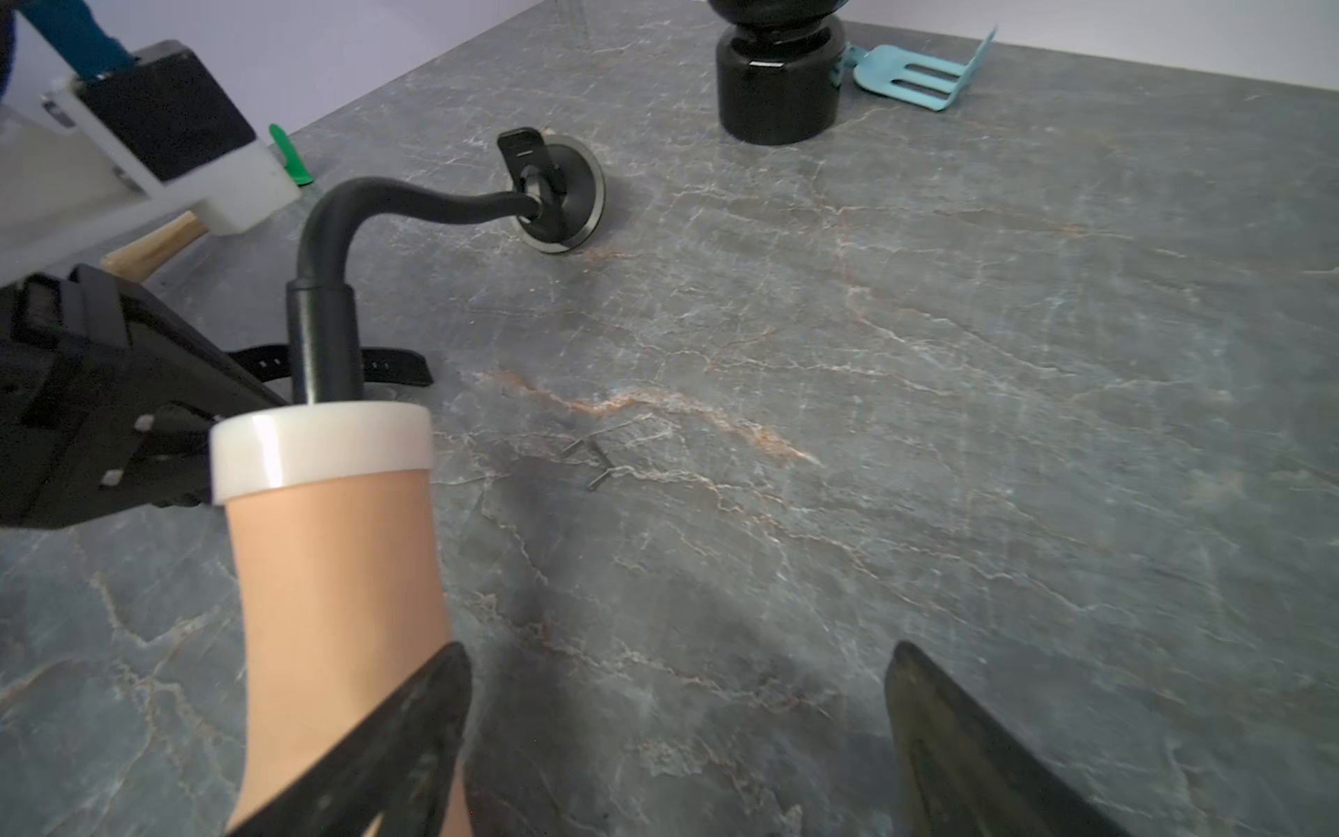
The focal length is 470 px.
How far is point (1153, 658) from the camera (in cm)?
15.3
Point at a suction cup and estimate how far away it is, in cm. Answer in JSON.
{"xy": [565, 224], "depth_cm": 30.1}
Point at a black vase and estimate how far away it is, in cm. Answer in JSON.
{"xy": [783, 44], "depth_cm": 31.6}
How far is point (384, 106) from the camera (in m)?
0.50
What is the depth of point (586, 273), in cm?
29.6
